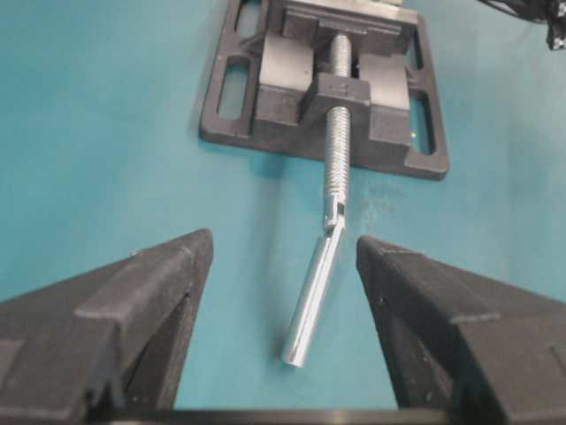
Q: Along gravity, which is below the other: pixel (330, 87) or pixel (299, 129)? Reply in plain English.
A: Pixel (299, 129) is lower.
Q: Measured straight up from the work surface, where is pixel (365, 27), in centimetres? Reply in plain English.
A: Its height is 4.6 centimetres.
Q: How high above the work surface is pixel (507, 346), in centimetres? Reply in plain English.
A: Its height is 18.8 centimetres.
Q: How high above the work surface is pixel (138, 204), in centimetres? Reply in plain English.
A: It's 0.0 centimetres up.
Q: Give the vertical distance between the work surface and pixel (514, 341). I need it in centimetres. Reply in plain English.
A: Its height is 18.8 centimetres.
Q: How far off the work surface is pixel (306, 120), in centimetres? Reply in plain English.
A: It's 2.9 centimetres up.
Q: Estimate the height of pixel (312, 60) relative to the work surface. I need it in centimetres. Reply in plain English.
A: It's 1.9 centimetres up.
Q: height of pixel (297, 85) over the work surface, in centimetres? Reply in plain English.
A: Its height is 2.7 centimetres.
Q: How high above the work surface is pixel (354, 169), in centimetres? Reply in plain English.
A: Its height is 0.0 centimetres.
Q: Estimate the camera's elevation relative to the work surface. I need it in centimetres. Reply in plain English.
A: It's 24.4 centimetres up.
